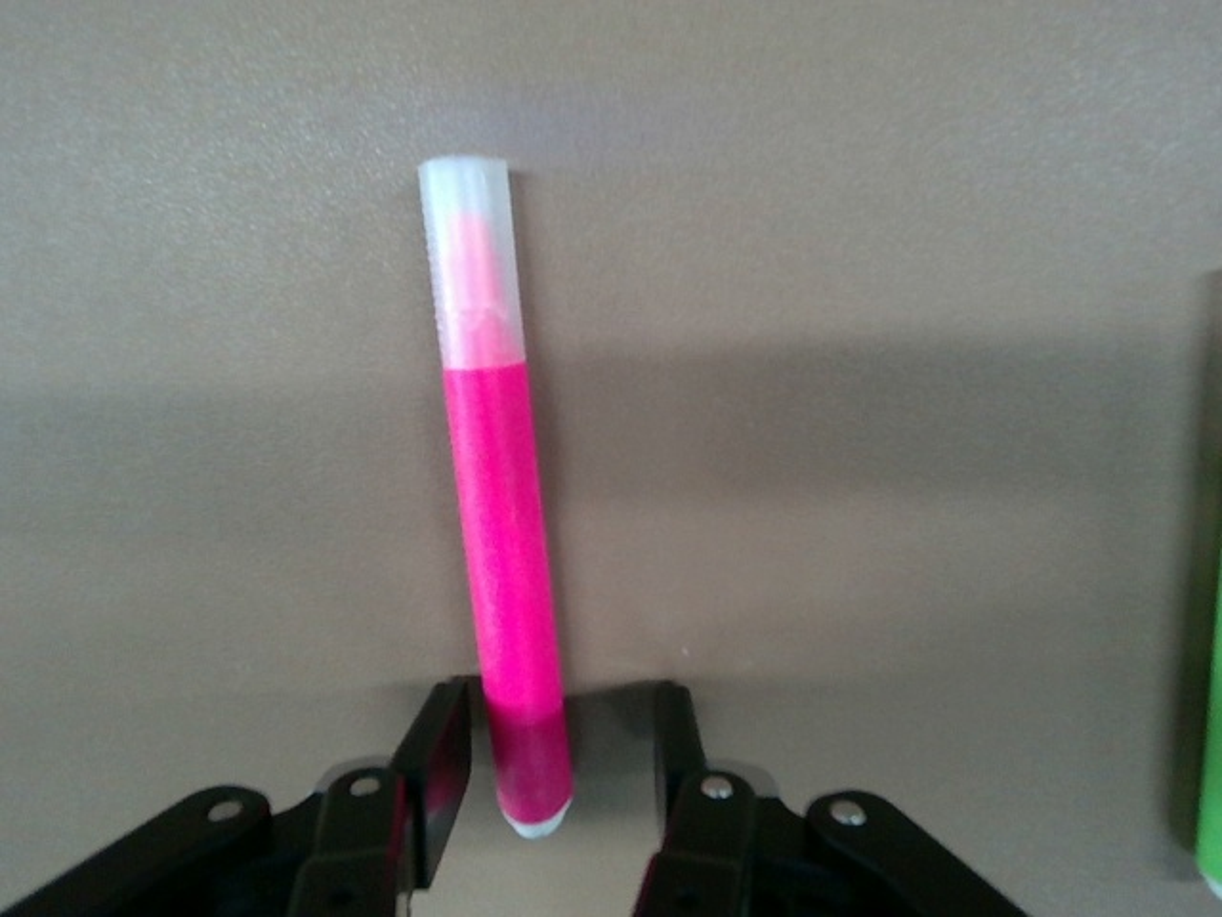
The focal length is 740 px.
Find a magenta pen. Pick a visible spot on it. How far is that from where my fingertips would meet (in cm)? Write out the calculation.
Where the fingertips would meet: pixel (567, 730), depth ≈ 16.4 cm
Magenta pen: pixel (491, 610), depth ≈ 14.0 cm
Ahead = object depth − fingertip depth = 14.0 − 16.4 = -2.4 cm
Right of the fingertips ≈ -1.3 cm
Down from the fingertips ≈ -3.2 cm
Distance = √(ahead² + right² + down²) = √((-2.4)² + (-1.3)² + (-3.2)²) = 4.2 cm
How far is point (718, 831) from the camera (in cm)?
10.6
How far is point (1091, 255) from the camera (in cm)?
13.4
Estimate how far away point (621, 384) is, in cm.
14.2
